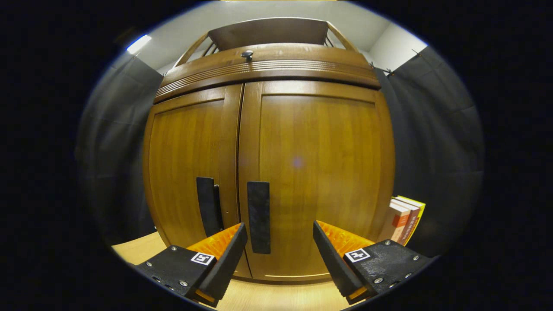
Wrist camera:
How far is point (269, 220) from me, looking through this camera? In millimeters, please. That's 175mm.
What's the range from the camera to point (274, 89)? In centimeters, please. Close to 21.5cm.
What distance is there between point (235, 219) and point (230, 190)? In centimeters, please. Around 6.2cm, point to point.
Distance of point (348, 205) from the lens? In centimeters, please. I'd say 20.1cm.
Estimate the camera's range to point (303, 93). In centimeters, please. Close to 21.1cm.
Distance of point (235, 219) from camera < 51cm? yep
